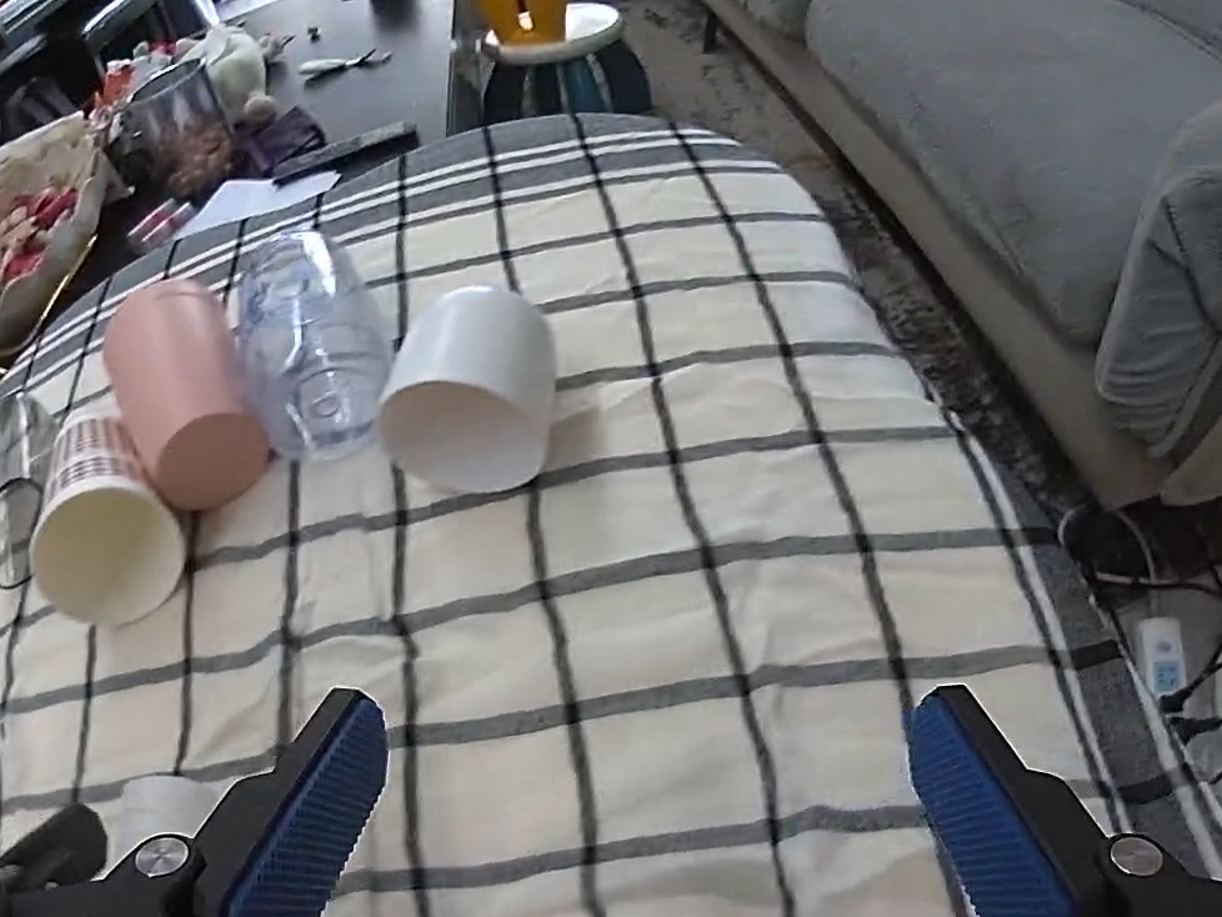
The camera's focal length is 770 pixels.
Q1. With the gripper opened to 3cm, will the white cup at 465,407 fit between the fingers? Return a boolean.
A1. False

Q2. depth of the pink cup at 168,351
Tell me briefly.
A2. The pink cup at 168,351 lies at roughly 30.4cm from the camera.

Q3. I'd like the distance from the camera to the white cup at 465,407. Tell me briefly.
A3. The z-distance from the camera to the white cup at 465,407 is 27.4cm.

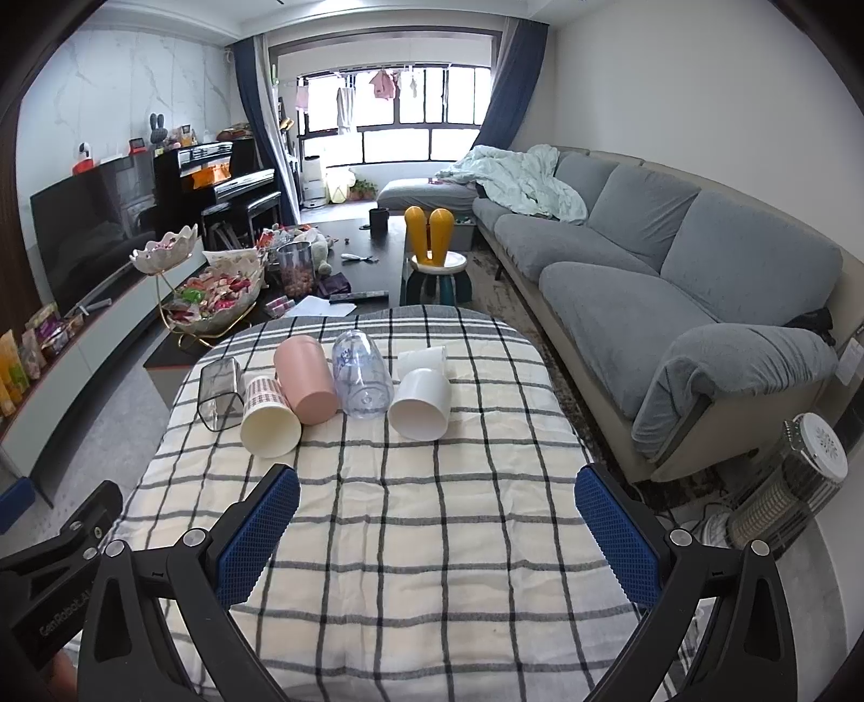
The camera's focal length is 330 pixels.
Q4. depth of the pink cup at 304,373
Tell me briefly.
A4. The pink cup at 304,373 lies at roughly 38.3cm from the camera.

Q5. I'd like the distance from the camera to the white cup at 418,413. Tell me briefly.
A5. The z-distance from the camera to the white cup at 418,413 is 35.4cm.

